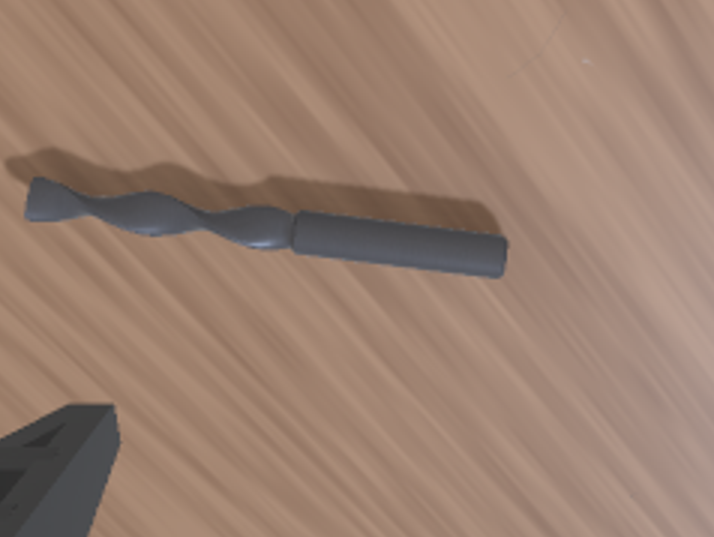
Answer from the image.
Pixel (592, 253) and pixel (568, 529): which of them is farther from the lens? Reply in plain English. Pixel (568, 529) is further away.
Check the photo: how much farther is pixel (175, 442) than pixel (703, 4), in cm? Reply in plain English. Approximately 6.2 cm.
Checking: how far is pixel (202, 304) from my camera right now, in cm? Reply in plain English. I'd say 21.0 cm.
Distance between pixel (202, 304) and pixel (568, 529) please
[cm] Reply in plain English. Best guess: 9.2 cm.
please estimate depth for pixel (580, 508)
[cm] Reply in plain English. That's 22.6 cm.
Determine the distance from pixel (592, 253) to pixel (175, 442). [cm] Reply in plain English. Straight line: 9.6 cm.
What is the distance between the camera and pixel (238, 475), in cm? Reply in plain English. About 23.2 cm from the camera.
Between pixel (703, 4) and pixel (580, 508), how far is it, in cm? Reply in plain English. ~11.1 cm
